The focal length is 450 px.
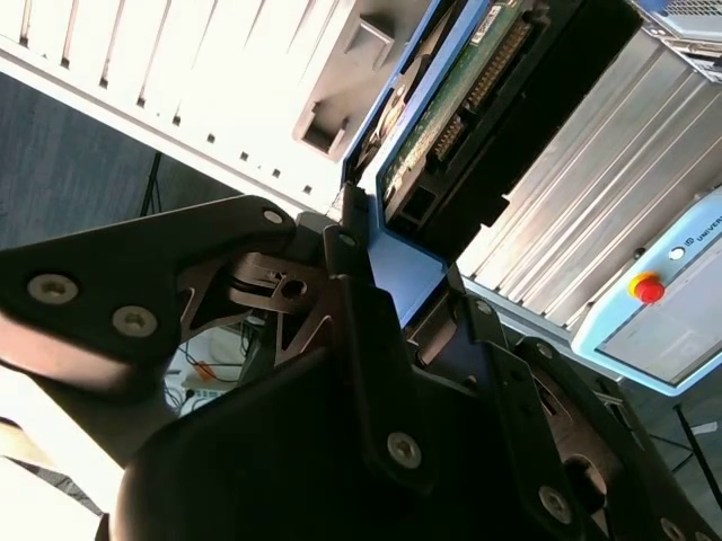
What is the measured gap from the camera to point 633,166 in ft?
1.632

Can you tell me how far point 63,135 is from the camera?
50.16 inches

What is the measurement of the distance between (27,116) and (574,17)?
1561mm

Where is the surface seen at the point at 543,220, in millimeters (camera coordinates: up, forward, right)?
(57, 534, 220)

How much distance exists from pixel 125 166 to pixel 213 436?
1.463 meters

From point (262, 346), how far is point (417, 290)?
120.0cm

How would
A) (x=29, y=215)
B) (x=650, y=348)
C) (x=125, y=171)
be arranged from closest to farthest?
(x=650, y=348) → (x=125, y=171) → (x=29, y=215)

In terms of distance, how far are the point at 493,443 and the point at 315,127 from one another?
44.0 centimetres

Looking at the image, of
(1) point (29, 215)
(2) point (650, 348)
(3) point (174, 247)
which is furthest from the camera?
(1) point (29, 215)

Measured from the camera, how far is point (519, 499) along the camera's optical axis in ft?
0.226

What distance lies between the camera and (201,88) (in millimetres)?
465

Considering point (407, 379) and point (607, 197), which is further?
point (607, 197)

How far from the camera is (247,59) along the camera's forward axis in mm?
449

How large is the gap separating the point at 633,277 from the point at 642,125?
0.173 meters

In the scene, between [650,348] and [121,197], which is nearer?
[650,348]

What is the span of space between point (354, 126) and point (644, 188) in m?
0.341

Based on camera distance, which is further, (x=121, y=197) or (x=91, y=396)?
(x=121, y=197)

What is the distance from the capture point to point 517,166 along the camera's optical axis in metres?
0.117

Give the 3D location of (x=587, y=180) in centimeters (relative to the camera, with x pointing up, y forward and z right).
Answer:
(10.0, 50.7, 26.0)

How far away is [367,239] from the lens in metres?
0.130

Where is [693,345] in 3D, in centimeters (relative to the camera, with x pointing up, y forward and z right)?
(-10.4, 59.2, 44.7)

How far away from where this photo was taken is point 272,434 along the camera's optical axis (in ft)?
0.215

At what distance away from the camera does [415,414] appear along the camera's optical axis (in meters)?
0.073
